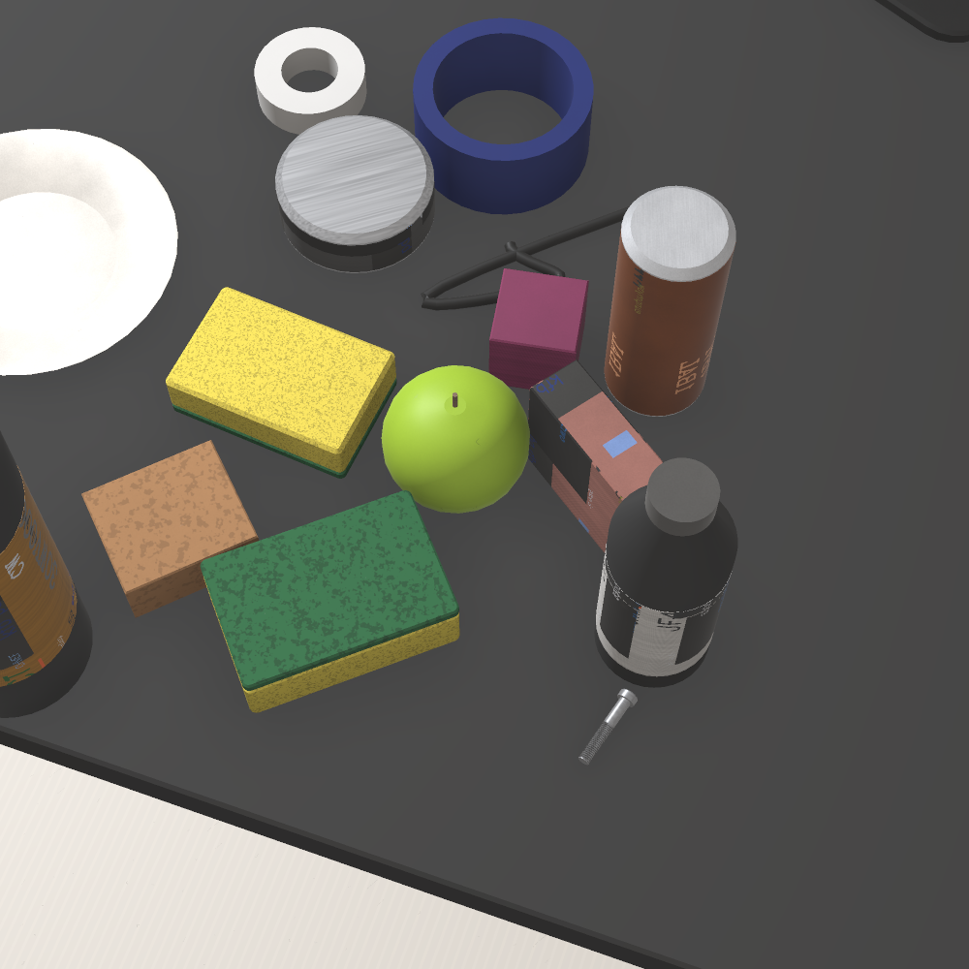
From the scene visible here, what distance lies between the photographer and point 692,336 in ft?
2.86

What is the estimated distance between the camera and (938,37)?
105.4 cm

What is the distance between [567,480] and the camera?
2.937 feet

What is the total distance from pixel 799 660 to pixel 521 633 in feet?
0.44

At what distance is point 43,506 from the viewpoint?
3.012 ft

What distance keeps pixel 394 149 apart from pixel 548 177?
0.08 meters

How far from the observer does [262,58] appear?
1.03m

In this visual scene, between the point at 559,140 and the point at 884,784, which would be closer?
the point at 884,784

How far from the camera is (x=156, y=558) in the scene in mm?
872

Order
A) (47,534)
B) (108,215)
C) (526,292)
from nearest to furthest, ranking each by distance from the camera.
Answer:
(47,534) → (526,292) → (108,215)

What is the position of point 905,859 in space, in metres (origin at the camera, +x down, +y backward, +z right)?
(0.172, -0.837, 0.194)

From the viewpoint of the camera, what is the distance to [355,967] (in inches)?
67.07

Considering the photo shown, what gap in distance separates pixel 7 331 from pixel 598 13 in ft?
1.28

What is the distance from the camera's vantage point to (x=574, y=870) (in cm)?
83.4

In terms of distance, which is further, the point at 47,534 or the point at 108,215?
the point at 108,215

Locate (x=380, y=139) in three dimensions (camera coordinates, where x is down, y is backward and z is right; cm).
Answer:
(-18.6, -98.0, -5.6)

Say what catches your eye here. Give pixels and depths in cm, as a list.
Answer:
- box (169, 525): 88.0 cm
- can (667, 298): 84.0 cm

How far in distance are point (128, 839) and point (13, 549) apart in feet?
3.51
